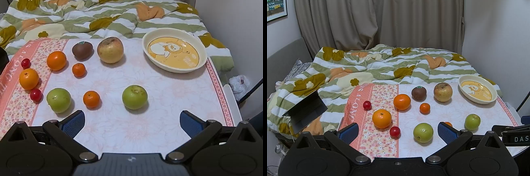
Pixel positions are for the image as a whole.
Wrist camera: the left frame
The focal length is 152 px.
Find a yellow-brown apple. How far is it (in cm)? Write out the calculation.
Position in the image: (110, 50)
Endpoints: (99, 56), (122, 44)
Apparent size = sqrt((122 - 99)**2 + (56 - 44)**2) = 26 px
Physical size ~ 6.9 cm
Depth = focal length * physical size / apparent size = 152 * 6.9 / 26 = 40.3 cm
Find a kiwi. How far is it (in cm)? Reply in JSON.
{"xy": [81, 50], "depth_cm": 40.9}
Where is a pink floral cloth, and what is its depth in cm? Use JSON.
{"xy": [120, 130], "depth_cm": 29.6}
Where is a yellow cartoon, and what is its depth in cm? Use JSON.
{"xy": [173, 50], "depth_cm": 45.8}
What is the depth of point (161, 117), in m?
0.317
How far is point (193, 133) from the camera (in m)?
0.106
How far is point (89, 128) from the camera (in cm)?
29.4
